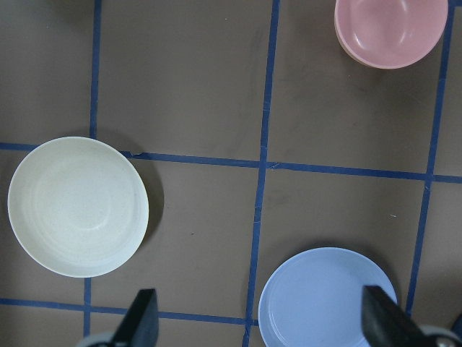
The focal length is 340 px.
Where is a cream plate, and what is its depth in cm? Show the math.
Location: (79, 206)
Edge pixels: (7, 207), (148, 207)
Apparent span = 148 − 7 = 141 px
Actual span ≈ 20.0 cm
Distance = focal length × actual span / apparent span = 340 × 20.0 / 141 = 48.2 cm
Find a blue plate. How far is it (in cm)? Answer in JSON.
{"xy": [329, 298], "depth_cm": 49.9}
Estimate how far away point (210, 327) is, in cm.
51.2
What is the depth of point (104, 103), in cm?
47.9
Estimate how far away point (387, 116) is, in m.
0.471
